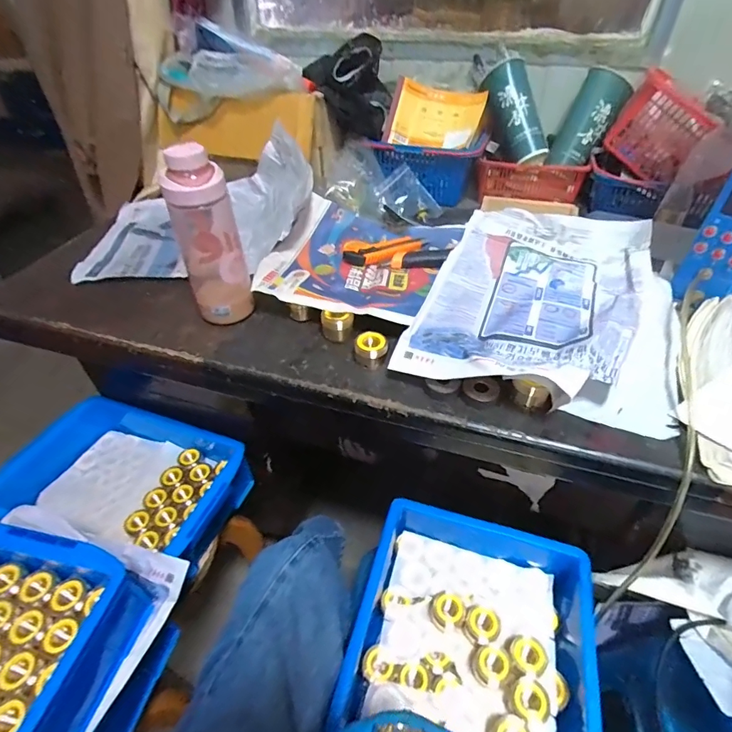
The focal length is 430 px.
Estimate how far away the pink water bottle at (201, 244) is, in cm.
52.7
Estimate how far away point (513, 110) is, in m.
0.738
